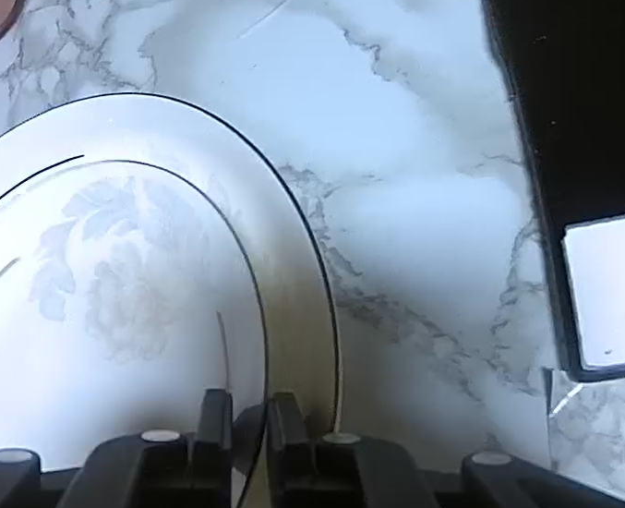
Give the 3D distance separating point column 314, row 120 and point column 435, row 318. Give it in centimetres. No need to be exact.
8 centimetres
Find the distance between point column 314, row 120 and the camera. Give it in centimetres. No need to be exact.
23 centimetres
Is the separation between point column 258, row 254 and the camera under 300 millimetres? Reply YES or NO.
YES
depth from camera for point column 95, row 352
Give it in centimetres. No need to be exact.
19 centimetres
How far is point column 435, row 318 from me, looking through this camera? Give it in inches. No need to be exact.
7 inches
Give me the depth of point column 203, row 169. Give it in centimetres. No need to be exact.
18 centimetres
